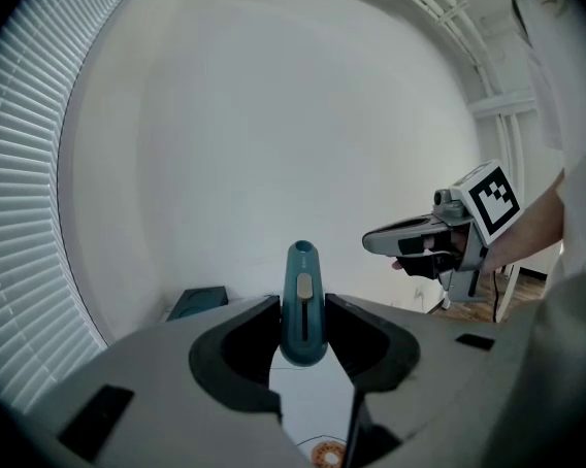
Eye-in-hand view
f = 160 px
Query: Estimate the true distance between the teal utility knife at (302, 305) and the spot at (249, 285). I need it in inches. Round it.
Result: 19 inches
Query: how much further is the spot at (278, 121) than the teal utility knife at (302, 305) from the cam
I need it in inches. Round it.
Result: 13 inches
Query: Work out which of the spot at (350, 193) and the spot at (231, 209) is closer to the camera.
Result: the spot at (231, 209)
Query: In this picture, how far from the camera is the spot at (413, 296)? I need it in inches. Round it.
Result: 31 inches
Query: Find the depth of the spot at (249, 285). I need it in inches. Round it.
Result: 21 inches
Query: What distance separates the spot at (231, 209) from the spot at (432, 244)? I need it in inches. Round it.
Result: 19 inches
